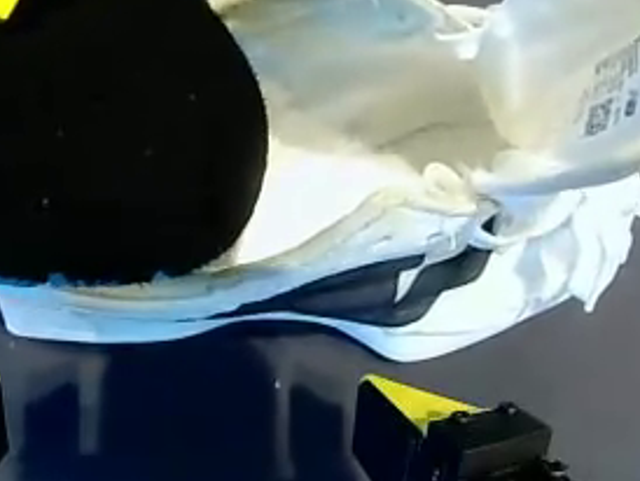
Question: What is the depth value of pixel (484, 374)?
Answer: 21.3 centimetres

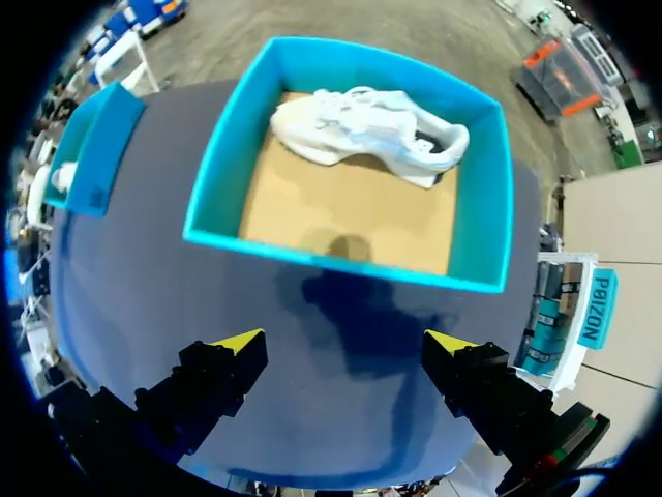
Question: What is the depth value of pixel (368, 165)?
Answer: 33.3 centimetres

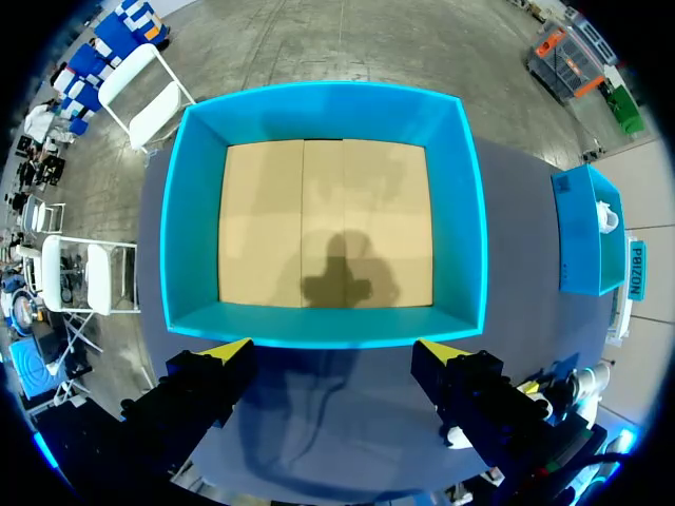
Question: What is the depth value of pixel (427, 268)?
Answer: 34.0 centimetres

